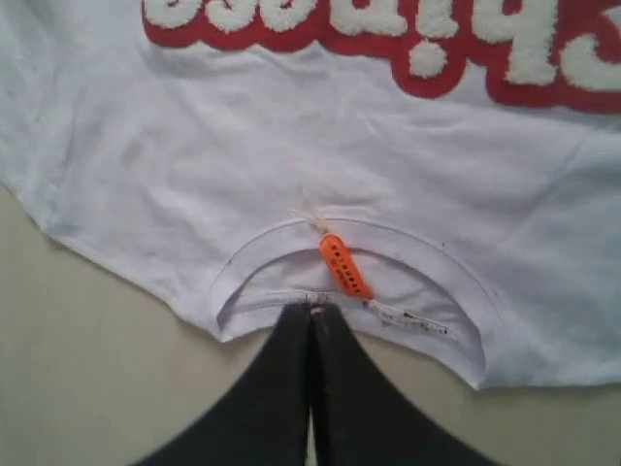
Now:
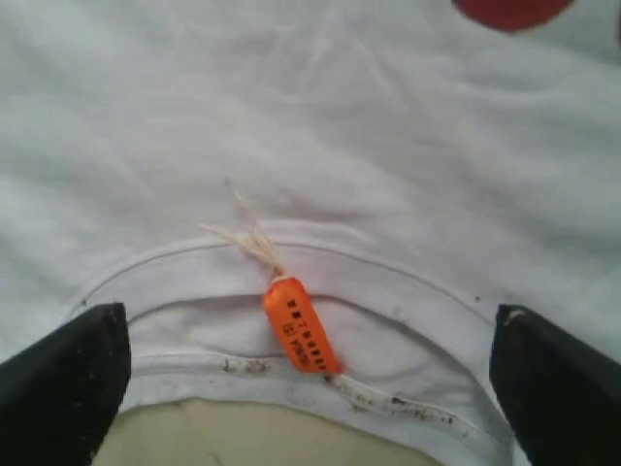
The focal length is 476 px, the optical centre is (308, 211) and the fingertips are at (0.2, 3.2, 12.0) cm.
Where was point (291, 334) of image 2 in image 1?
[335, 266]
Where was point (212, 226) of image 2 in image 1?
[293, 212]
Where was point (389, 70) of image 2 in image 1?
[375, 123]
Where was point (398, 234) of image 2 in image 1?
[392, 209]
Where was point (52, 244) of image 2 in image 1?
[215, 230]
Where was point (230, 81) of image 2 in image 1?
[298, 136]
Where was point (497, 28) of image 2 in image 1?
[424, 97]
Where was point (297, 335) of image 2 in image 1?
[339, 267]
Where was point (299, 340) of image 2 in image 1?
[340, 270]
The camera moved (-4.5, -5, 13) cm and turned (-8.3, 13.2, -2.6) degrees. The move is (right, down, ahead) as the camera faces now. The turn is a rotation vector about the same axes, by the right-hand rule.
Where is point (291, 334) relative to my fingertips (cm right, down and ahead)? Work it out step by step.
Match in image 1: (335, 266)
Lens distortion: small
Corrected for the turn = (335, 266) rotated by (8.3, -13.2, 2.6) degrees = (224, 195)
Shift in y = 195 − 334 = -139 px
Pixels from centre = 195 − 211 = -16 px
Depth = (focal length × move down − pixels from centre × move ahead) / shift = (476 × (-5) − (-16) × 13) / (-139) = (-2380 − (-208)) / (-139) = -2172 / (-139) = 15.6 cm
Right of the camera = (x − centre x) × depth / focal length = (291 − 308) × 15.6 / 476 = -0.6 cm
Down from the camera = (y − centre y) × depth / focal length = (334 − 211) × 15.6 / 476 = 4.0 cm
From the fingertips = (right, down, depth) − fingertips = (-0.6, 4.0, 15.6) − (0.2, 3.2, 12.0) = (-0.8, 0.8, 3.6) cm
Between the fingers? no
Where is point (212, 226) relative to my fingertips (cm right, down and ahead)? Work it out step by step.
Match in image 1: (293, 212)
Lens distortion: small
Corrected for the turn = (293, 212) rotated by (8.3, -13.2, 2.6) degrees = (181, 138)
Shift in y = 138 − 226 = -88 px
Pixels from centre = 138 − 211 = -73 px
Depth = (focal length × move down − pixels from centre × move ahead) / shift = (476 × (-5) − (-73) × 13) / (-88) = (-2380 − (-949)) / (-88) = -1431 / (-88) = 16.3 cm
Right of the camera = (x − centre x) × depth / focal length = (212 − 308) × 16.3 / 476 = -3.3 cm
Down from the camera = (y − centre y) × depth / focal length = (226 − 211) × 16.3 / 476 = 0.5 cm
From the fingertips = (right, down, depth) − fingertips = (-3.3, 0.5, 16.3) − (0.2, 3.2, 12.0) = (-3.5, -2.7, 4.3) cm
Between the fingers? no
